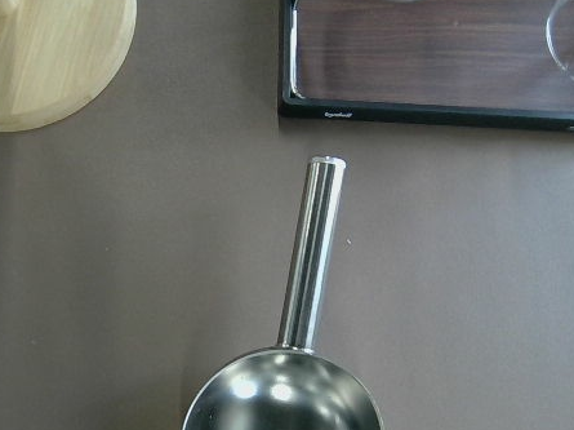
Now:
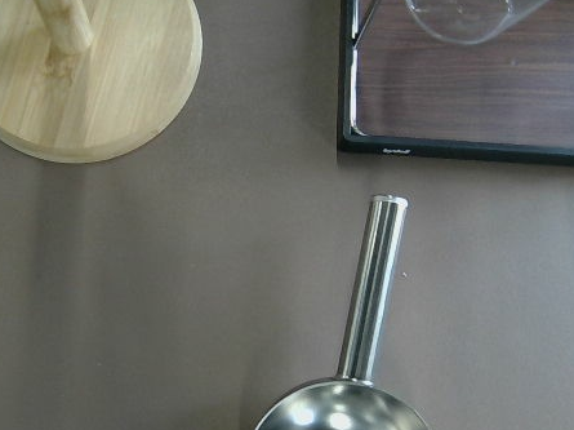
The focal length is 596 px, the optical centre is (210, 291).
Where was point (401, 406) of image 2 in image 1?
[342, 373]
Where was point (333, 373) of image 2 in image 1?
[273, 343]
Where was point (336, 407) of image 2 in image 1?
[278, 378]
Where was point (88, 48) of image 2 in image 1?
[14, 9]
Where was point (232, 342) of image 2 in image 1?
[173, 316]
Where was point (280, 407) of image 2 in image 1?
[219, 378]
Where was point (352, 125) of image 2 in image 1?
[292, 88]
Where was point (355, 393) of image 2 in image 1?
[296, 362]
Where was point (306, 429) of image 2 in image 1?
[248, 402]
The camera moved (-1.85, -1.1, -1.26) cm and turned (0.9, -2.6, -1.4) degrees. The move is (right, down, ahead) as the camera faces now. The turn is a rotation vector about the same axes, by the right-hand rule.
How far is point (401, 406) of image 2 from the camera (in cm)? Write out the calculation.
In image 1: (342, 373)
Lens distortion: small
With the camera's turn undone = (342, 373) rotated by (-0.9, 2.6, 1.4) degrees = (369, 387)
Disparity in x = 369 - 401 = -32 px
Pixels from centre = 369 - 210 = 159 px
Depth = (focal length · move right - pixels from centre · move ahead) / disparity = (596 · (-1.85) - 159 · (-1.26)) / (-32) = (-1102.6 - (-200.34)) / (-32) = -902.26 / (-32) = 28.2 cm
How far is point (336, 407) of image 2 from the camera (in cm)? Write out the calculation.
In image 1: (278, 378)
Lens distortion: small
With the camera's turn undone = (278, 378) rotated by (-0.9, 2.6, 1.4) degrees = (303, 390)
Disparity in x = 303 - 336 = -33 px
Pixels from centre = 303 - 210 = 93 px
Depth = (focal length · move right - pixels from centre · move ahead) / disparity = (596 · (-1.85) - 93 · (-1.26)) / (-33) = (-1102.6 - (-117.18)) / (-33) = -985.42 / (-33) = 29.9 cm
